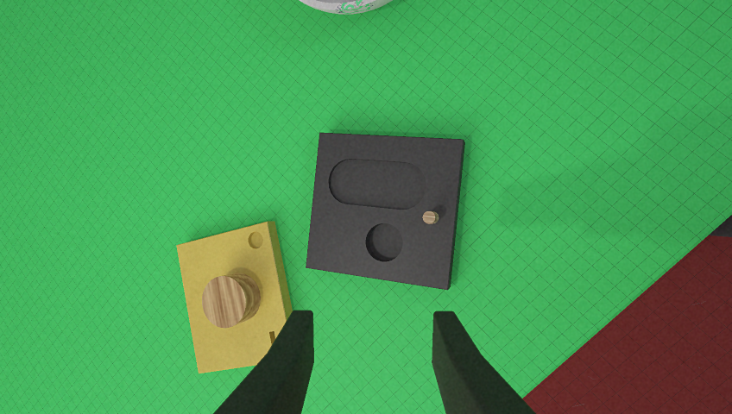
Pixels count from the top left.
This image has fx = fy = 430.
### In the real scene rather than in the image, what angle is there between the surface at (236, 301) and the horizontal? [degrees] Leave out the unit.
0

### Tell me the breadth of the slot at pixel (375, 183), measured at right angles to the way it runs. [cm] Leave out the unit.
3

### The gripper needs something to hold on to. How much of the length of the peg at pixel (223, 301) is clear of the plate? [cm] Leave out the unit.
2

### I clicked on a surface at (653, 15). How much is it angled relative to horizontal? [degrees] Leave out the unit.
0

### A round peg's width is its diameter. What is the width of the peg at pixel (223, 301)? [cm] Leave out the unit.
4

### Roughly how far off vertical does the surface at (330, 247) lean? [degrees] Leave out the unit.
90

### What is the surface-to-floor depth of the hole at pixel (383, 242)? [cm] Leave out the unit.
1

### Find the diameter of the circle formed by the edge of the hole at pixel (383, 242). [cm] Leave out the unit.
3

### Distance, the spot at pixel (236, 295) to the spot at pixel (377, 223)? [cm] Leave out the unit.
11

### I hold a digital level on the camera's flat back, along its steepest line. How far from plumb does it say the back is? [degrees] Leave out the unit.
72

